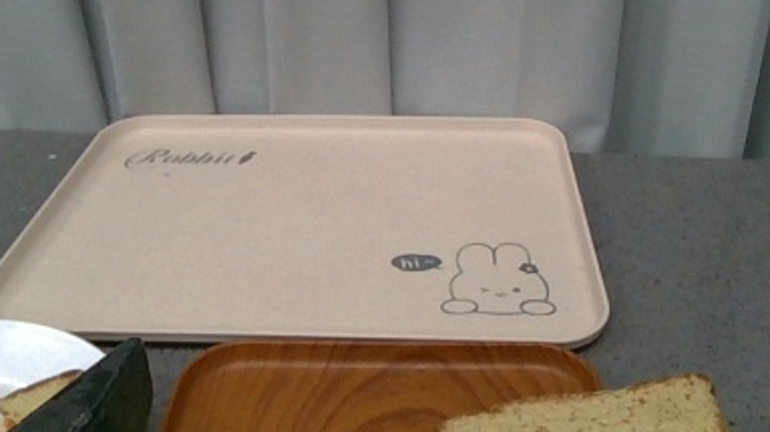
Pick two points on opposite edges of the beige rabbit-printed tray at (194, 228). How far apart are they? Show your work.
Real span ≈ 37.8 cm
Edges: (27, 226), (588, 231)
Apparent span = sqrt((588 - 27)^2 + (231 - 226)^2) = 561 px
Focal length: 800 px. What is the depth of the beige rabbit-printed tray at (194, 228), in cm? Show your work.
Depth = focal length * real span / apparent span = 800 * 37.8 / 561 = 53.9 cm
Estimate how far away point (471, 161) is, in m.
0.626
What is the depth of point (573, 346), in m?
0.446
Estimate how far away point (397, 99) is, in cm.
66.0
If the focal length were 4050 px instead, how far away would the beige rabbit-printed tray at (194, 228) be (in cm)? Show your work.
Depth = focal length * real span / apparent span = 4050 * 37.8 / 561 = 272.9 cm
